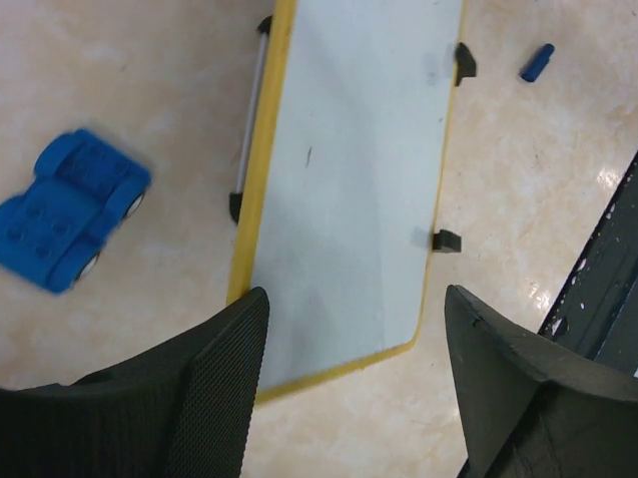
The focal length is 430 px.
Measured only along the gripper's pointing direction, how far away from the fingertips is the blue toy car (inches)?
3.1
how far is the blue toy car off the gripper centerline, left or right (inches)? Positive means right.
-7.1
